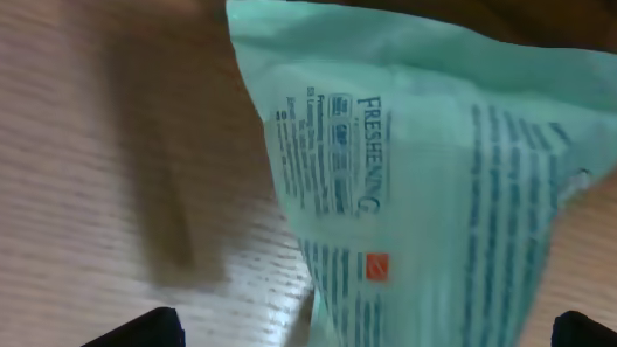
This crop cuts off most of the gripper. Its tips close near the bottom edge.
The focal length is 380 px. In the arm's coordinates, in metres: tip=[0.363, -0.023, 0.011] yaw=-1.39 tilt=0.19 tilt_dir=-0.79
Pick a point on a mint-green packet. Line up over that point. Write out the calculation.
Mint-green packet: pixel (458, 220)
Going straight down, the gripper lands at: (362, 331)
Error right in the picture: about 0.013 m
Error up in the picture: about 0.039 m
Picture right, in the arm's axes = (cos(yaw), sin(yaw)) = (cos(-1.39), sin(-1.39)) = (0.180, -0.984)
Picture up, in the arm's axes = (-sin(yaw), cos(yaw)) = (0.984, 0.180)
Move = error right * picture right + error up * picture up = 0.013 * (0.180, -0.984) + 0.039 * (0.984, 0.180) = (0.041, -0.006) m
Target = tip + move = (0.363, -0.023) + (0.041, -0.006) = (0.404, -0.029) m
Length of the move = sqrt(0.041^2 + (-0.006)^2) = 0.041 m
Lined up before moving (within 0.02 m)? 0.041 >= 0.02, so no
